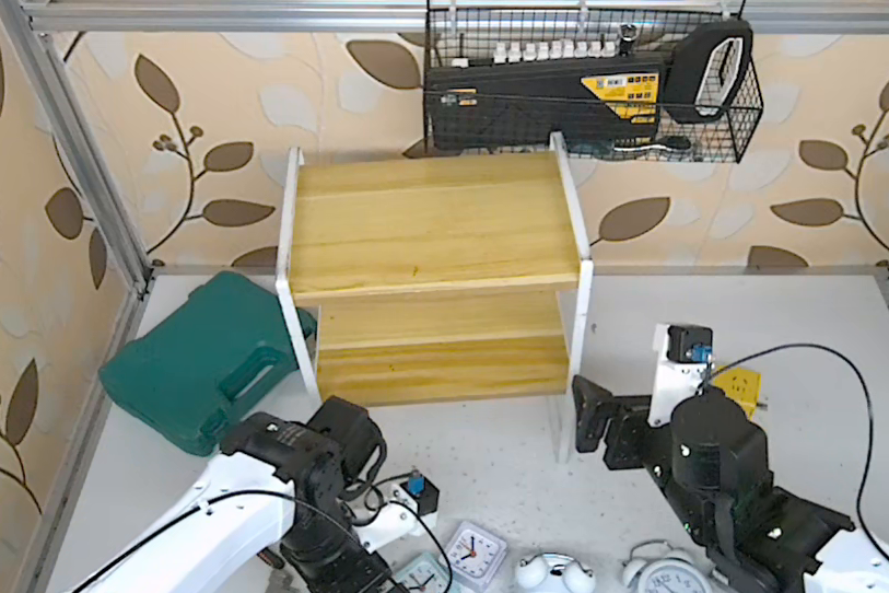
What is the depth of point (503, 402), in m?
0.904
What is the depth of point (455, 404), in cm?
90.7
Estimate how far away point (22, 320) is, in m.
0.982
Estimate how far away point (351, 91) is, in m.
1.026
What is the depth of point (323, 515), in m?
0.630
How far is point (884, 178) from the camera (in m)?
1.134
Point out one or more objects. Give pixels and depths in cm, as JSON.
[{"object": "black yellow box", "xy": [509, 102], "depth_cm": 84.6}, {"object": "black handled tool", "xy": [693, 49], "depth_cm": 85.2}]
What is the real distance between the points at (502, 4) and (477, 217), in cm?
28.2
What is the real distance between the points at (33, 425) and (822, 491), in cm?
90.1
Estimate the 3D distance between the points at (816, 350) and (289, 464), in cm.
43.5
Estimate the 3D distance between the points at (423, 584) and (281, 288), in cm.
37.4
